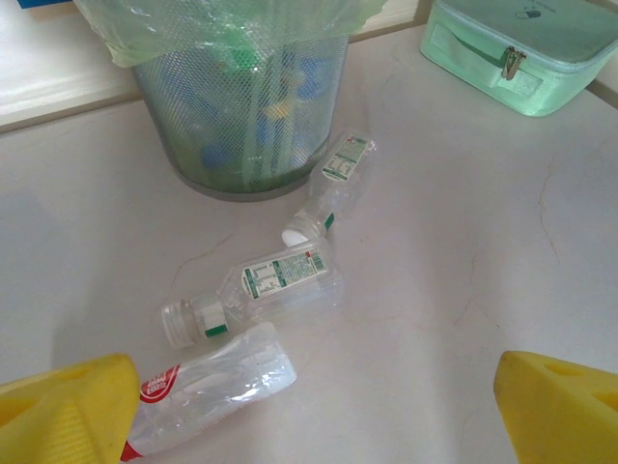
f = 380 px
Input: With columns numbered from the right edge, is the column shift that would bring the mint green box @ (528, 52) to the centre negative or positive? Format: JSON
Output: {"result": "positive"}
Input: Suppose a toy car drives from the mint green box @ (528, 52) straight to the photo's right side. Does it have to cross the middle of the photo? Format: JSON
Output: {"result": "no"}
